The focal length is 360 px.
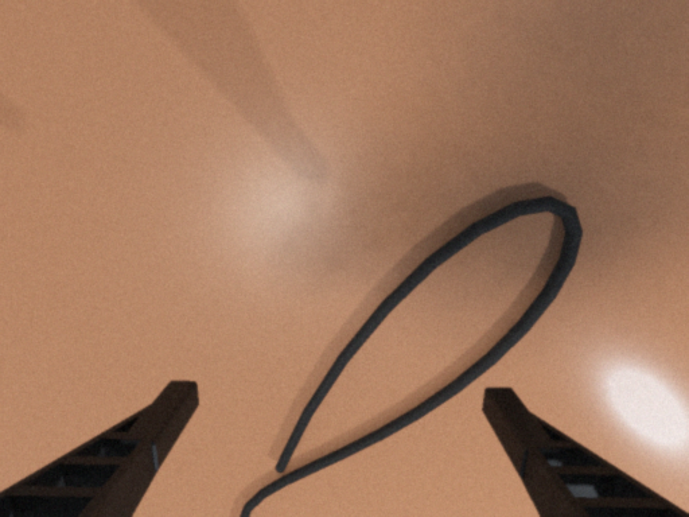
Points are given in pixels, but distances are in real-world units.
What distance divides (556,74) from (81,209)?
202 millimetres

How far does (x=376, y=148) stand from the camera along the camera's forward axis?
0.137 m

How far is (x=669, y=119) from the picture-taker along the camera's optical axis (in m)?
0.121

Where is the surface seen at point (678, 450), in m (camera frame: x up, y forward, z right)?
(-0.090, 0.167, 0.157)

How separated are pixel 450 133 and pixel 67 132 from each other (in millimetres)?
159

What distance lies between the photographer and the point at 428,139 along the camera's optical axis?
0.134 m

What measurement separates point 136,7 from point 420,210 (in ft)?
0.428

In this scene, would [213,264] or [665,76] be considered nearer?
[665,76]

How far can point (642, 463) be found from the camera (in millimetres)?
173

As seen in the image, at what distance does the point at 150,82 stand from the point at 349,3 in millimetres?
82

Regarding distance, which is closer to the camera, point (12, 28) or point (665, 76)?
point (665, 76)

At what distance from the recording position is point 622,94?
0.120 metres

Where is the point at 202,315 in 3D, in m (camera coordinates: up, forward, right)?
(-0.028, 0.177, -0.070)

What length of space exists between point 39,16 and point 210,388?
0.178 meters

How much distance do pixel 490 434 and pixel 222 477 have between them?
160 millimetres

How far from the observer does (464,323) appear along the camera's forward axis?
0.521 ft

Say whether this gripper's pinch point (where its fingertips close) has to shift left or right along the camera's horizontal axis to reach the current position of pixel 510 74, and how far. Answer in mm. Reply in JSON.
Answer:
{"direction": "right", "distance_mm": 58}

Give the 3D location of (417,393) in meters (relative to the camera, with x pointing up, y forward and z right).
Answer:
(-0.067, 0.176, 0.036)

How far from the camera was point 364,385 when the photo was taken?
0.179m

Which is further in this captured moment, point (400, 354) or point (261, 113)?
point (400, 354)

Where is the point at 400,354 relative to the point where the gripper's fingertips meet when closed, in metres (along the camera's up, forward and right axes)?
(-0.004, 0.062, 0.028)

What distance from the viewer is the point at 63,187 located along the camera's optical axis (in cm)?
16.2

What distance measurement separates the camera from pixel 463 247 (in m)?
0.141

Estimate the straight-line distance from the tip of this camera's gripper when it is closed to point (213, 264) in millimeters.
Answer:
92
